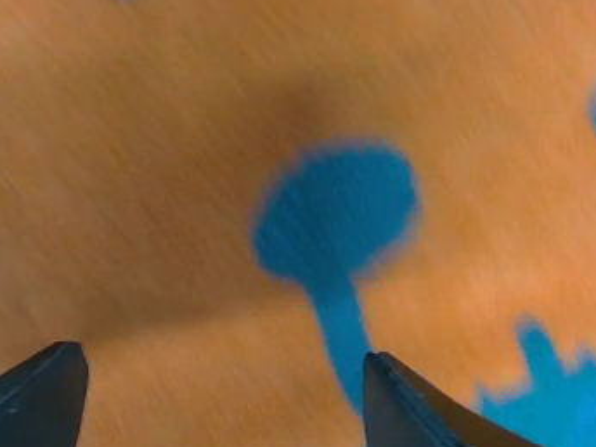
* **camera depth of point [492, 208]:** 17.3 cm.
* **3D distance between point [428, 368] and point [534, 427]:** 5.7 cm.
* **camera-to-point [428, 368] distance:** 19.5 cm.
